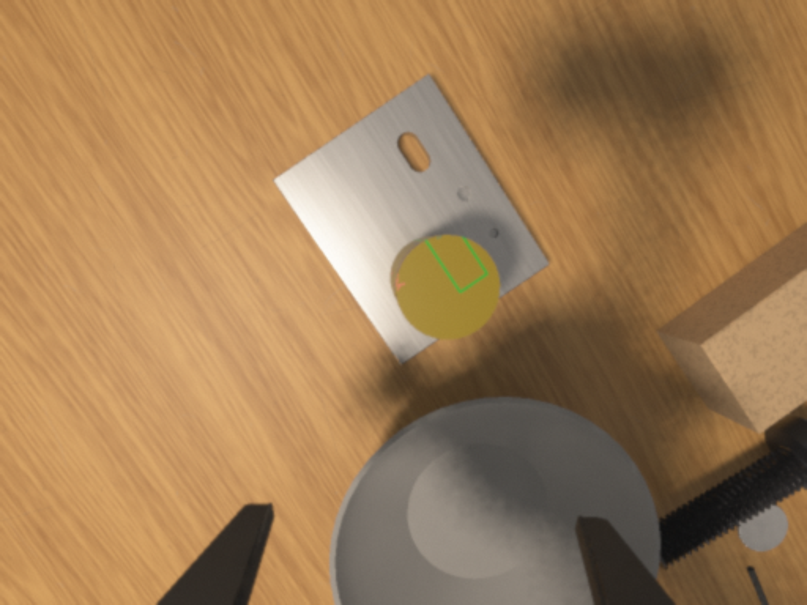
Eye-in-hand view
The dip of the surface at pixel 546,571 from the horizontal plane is 46°.
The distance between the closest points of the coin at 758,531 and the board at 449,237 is 16.5 cm.
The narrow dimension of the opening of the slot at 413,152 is 1.0 cm.
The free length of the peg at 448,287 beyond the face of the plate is 5.6 cm.
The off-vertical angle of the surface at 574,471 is 42°.
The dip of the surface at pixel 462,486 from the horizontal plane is 0°.
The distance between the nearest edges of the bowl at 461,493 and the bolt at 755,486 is 1.8 cm.
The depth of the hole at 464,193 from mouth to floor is 0.6 cm.
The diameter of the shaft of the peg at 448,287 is 3.7 cm.
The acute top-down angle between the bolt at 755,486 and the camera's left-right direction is 31°.
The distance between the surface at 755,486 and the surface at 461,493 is 13.4 cm.
